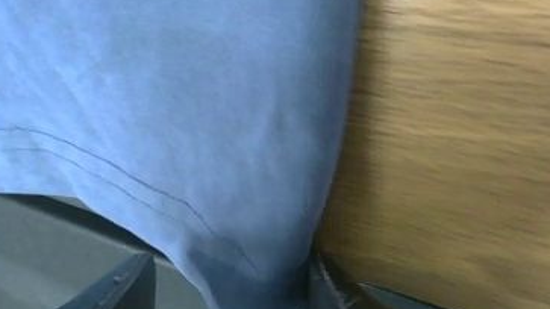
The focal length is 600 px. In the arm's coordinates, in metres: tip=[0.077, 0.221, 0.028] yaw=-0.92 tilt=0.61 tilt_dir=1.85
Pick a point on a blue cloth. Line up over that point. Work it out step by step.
Blue cloth: pixel (111, 5)
Where the gripper would land: (229, 264)
Gap right in the picture ≈ -0.027 m
Gap up in the picture ≈ 0.061 m
Picture right, in the arm's axes = (cos(yaw), sin(yaw)) = (cos(-0.92), sin(-0.92)) = (0.606, -0.796)
Picture up, in the arm's axes = (-sin(yaw), cos(yaw)) = (0.796, 0.606)
Move = gap right × picture right + gap up × picture up = -0.027 × (0.606, -0.796) + 0.061 × (0.796, 0.606) = (0.032, 0.058) m
Target = tip + move = (0.077, 0.221) + (0.032, 0.058) = (0.109, 0.279) m
Length of the move = √(0.032² + 0.058²) = 0.066 m
Lined up before the move (within 0.02 m)? 0.066 ≥ 0.02, so no
